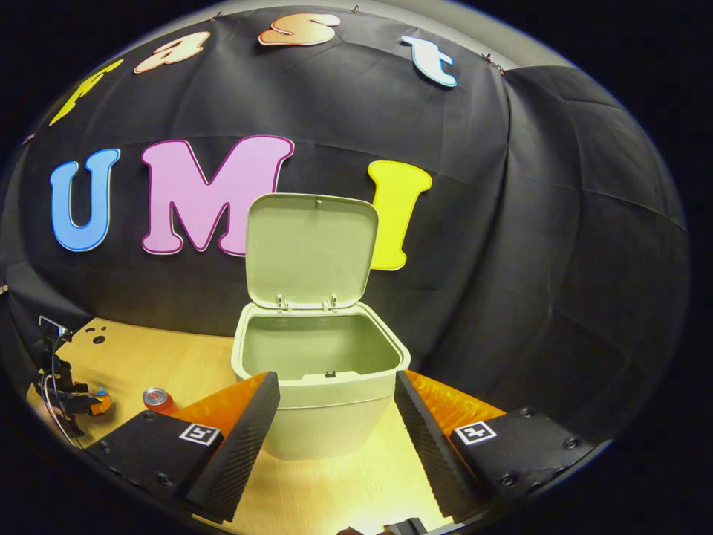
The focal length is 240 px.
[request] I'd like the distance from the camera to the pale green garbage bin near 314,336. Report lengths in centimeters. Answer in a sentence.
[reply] The pale green garbage bin near 314,336 has a depth from the camera of 42.0 centimeters.
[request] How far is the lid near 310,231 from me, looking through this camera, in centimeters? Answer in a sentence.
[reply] The camera is separated from the lid near 310,231 by 32.6 centimeters.
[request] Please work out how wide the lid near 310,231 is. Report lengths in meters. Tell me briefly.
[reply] The breadth of the lid near 310,231 is about 0.189 meters.
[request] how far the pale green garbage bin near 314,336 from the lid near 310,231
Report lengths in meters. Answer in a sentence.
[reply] Taking depth into account, the pale green garbage bin near 314,336 and the lid near 310,231 are 0.218 meters apart.
